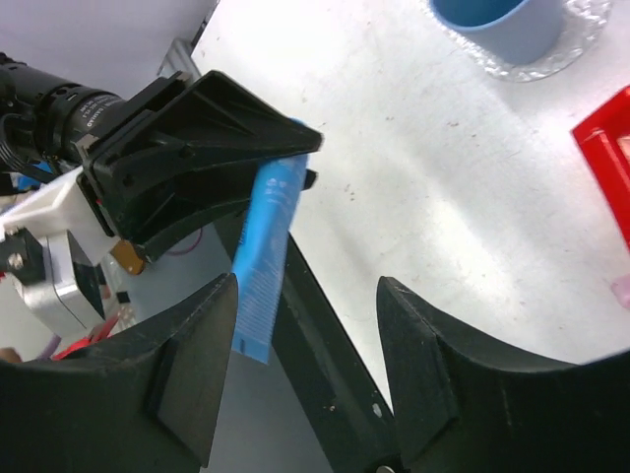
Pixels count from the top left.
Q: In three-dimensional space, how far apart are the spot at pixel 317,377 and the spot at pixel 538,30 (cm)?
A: Estimated: 47.1 cm.
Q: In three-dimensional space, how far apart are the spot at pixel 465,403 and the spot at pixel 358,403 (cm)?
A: Estimated: 48.1 cm.
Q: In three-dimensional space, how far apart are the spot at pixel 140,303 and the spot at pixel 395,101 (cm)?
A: Estimated: 72.4 cm.
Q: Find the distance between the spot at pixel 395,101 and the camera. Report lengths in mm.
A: 460 mm.
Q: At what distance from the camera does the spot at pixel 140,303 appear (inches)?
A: Roughly 34.9 in from the viewpoint.
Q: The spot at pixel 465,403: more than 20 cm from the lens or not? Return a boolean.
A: false
